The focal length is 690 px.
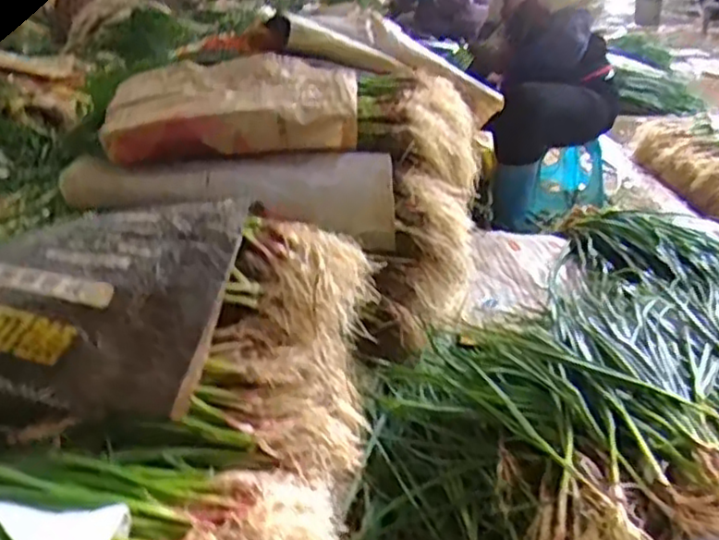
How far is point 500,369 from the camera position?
3.126 ft

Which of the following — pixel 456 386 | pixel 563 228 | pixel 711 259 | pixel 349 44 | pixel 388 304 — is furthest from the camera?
pixel 563 228

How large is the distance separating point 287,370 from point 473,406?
0.253 m

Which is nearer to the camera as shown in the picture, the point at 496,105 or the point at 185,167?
the point at 185,167

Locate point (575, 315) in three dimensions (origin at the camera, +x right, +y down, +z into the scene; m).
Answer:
(0.319, 0.068, 1.018)

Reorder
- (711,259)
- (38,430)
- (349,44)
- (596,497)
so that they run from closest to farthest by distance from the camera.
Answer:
(596,497)
(38,430)
(349,44)
(711,259)

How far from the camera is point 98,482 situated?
76.7 centimetres

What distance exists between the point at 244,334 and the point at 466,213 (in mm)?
502

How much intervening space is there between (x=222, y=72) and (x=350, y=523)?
0.783 meters

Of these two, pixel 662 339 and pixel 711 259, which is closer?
pixel 662 339

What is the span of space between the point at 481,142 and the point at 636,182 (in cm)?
62.6

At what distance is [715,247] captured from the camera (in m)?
1.506

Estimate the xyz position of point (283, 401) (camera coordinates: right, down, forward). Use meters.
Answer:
(-0.098, 0.170, 0.887)

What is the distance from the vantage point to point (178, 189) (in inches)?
44.44

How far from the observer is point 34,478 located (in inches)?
30.04

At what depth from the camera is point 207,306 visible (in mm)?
906

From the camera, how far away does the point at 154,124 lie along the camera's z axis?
1.122 m

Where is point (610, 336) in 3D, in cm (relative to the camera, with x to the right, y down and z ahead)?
(34.4, 9.1, 94.3)

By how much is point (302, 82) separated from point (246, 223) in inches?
12.82

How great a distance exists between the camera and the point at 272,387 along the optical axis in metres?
0.885

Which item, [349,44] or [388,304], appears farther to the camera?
[349,44]

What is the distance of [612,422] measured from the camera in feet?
2.580

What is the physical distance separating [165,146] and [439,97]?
0.482 metres
